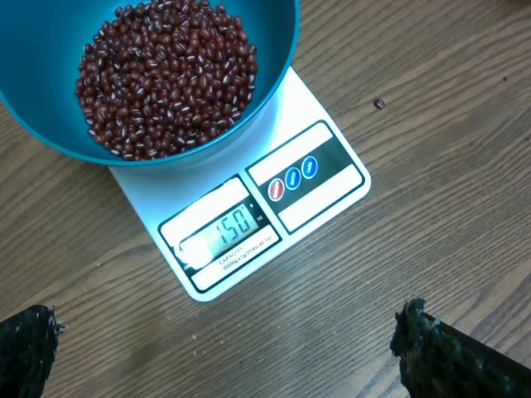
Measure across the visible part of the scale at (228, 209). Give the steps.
Actual size ≈ 15.2 cm
Edge pixels: (154, 239), (334, 122)
Size in pixels = √((334 − 154)² + (239 − 122)²) = 215 px
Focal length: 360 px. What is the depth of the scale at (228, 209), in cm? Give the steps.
Distance from the camera = focal length × actual size ÷ size in pixels = 360 × 15.2 ÷ 215 = 25.5 cm
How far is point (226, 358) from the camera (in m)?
0.248
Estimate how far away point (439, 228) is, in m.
0.261
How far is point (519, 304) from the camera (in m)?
0.248
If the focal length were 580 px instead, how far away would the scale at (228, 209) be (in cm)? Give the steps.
Distance from the camera = focal length × actual size ÷ size in pixels = 580 × 15.2 ÷ 215 = 41.0 cm
